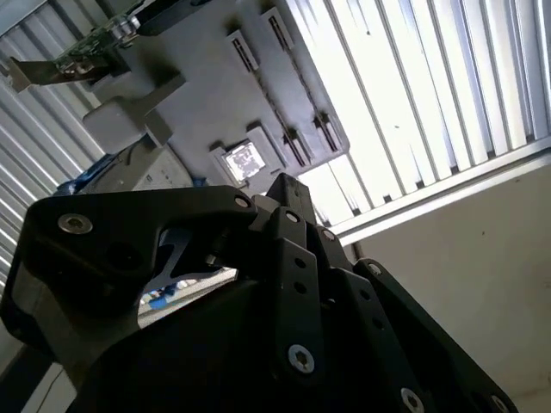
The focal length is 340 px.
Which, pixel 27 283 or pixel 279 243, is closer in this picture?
pixel 27 283

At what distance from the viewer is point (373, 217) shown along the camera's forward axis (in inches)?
16.50

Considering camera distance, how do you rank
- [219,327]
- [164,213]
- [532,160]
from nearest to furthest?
[219,327] < [164,213] < [532,160]

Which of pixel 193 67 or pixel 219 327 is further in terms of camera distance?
pixel 193 67

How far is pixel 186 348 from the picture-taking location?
64mm

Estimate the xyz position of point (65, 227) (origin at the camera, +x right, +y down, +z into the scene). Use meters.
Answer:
(-0.047, 0.005, 0.075)

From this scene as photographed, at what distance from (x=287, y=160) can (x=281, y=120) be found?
0.143 ft

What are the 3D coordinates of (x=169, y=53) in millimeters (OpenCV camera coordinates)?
(-99, -143, 318)

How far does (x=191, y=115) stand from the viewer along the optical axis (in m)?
0.348

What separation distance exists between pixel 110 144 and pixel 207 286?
0.295m

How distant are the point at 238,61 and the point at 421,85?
180 mm

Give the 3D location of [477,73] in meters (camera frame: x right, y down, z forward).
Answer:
(0.197, -0.128, 0.327)

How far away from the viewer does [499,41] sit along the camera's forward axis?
0.312 meters

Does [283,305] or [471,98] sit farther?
[471,98]

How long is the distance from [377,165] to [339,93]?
0.094 meters

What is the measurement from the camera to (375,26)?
30.7 cm

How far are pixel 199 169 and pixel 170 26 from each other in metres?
0.148

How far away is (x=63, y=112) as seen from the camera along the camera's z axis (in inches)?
14.07

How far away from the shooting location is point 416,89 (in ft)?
1.105

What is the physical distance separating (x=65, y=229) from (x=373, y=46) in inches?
12.53

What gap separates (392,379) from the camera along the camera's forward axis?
0.065m

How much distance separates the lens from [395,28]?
0.308m

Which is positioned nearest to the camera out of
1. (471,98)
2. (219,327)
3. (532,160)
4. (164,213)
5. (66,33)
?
(219,327)
